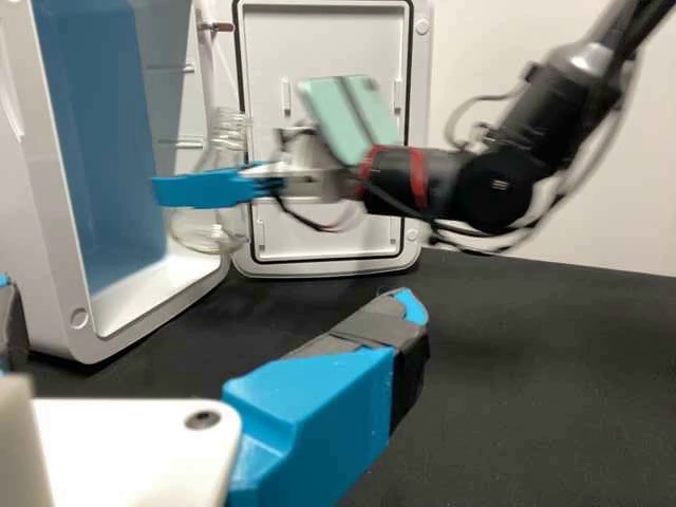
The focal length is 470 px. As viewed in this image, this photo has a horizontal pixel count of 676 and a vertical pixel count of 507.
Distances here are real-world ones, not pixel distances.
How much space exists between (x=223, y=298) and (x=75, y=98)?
12.52 inches

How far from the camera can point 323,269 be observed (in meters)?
0.657

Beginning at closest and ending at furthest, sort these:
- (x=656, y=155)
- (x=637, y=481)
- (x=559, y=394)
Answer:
(x=637, y=481) < (x=559, y=394) < (x=656, y=155)

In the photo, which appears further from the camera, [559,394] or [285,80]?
[285,80]

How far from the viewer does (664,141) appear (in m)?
0.673

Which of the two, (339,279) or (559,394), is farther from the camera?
(339,279)

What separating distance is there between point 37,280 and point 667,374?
1.829 ft

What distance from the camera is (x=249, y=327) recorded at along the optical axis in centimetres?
52.5

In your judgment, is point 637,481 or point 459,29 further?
point 459,29

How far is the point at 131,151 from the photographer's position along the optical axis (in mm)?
610

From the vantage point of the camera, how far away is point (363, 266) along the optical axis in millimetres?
663

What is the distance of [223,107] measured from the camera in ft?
1.867

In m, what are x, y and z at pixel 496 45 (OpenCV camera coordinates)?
(0.250, -0.325, 0.741)

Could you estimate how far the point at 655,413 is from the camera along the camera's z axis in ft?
1.265

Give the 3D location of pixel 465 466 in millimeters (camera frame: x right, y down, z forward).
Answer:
(90, 147, 332)

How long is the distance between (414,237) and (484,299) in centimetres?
13.2

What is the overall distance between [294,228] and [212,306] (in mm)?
152

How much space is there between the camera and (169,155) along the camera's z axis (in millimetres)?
593

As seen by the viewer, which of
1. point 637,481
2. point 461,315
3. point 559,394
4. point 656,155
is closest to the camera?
point 637,481

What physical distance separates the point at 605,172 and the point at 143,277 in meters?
0.661

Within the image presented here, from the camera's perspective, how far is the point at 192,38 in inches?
21.37

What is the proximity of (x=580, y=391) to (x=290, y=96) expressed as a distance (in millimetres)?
444

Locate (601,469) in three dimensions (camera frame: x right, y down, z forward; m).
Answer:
(0.182, 0.147, 0.329)
